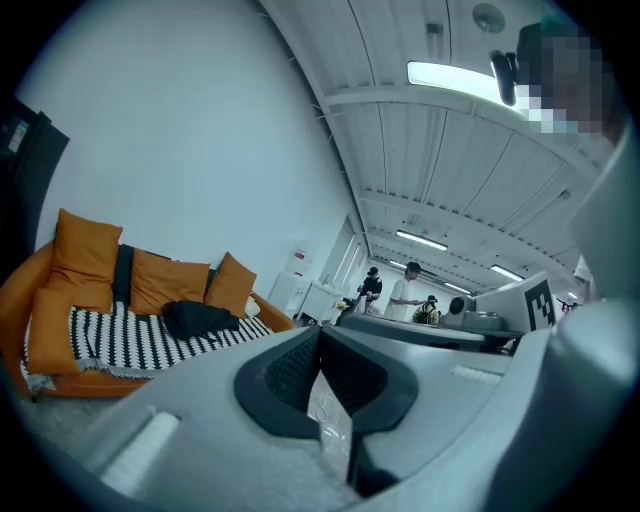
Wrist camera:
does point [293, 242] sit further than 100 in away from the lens No
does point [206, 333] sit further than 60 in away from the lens No
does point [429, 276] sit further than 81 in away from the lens Yes
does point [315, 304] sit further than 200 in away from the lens No
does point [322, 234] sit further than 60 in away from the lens Yes
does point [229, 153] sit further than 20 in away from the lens Yes
